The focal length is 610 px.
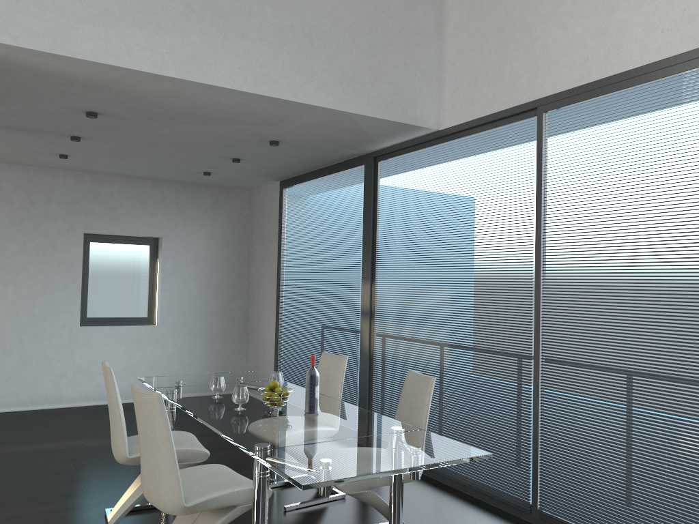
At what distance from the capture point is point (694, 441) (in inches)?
117

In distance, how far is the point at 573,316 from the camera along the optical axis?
3.60 metres

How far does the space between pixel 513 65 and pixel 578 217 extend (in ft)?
3.96

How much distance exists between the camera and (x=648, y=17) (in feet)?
10.8

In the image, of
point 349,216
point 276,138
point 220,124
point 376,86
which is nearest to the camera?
point 376,86

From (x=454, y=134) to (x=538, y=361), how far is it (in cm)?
184

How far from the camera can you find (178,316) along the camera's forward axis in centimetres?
755

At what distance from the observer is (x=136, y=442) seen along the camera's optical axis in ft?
12.2

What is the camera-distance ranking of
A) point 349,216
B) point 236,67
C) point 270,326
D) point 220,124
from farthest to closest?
point 270,326, point 349,216, point 220,124, point 236,67

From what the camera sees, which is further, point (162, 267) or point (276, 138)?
point (162, 267)

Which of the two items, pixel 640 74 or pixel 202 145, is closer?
pixel 640 74

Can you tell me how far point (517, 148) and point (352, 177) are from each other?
211 cm

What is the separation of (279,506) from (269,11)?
3267 mm

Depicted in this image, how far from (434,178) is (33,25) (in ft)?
9.56

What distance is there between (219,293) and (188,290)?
16.3 inches

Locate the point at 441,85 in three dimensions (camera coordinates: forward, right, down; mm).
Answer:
(4753, 726, -1386)

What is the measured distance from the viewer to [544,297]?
3805 millimetres

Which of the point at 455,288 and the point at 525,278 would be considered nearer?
the point at 525,278

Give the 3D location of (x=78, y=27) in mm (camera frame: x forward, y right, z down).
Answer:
(3407, -1523, -1320)

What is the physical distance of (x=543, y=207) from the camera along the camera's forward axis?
384 cm

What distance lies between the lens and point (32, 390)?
6.70 meters

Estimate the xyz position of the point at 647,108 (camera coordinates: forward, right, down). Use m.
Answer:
(3.26, 1.61, -0.83)

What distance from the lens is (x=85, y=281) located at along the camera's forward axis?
23.6 ft
